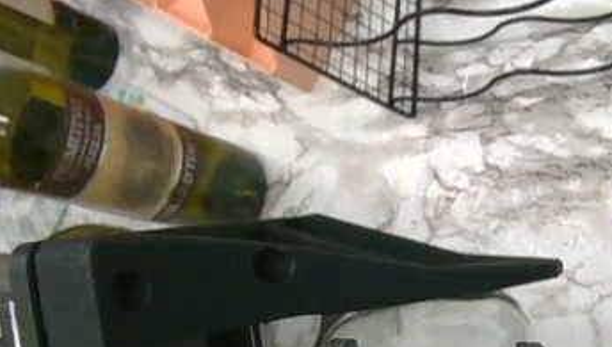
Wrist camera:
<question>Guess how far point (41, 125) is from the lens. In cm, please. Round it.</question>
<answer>The estimated depth of point (41, 125) from the camera is 49 centimetres.</answer>
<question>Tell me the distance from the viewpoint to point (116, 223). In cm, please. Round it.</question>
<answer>Measured from the camera, point (116, 223) is 73 centimetres away.</answer>
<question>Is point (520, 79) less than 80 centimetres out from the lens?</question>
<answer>yep</answer>
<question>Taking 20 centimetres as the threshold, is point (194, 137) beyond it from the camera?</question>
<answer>yep</answer>
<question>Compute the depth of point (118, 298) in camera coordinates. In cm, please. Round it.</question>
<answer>The camera sees point (118, 298) at a depth of 15 centimetres.</answer>
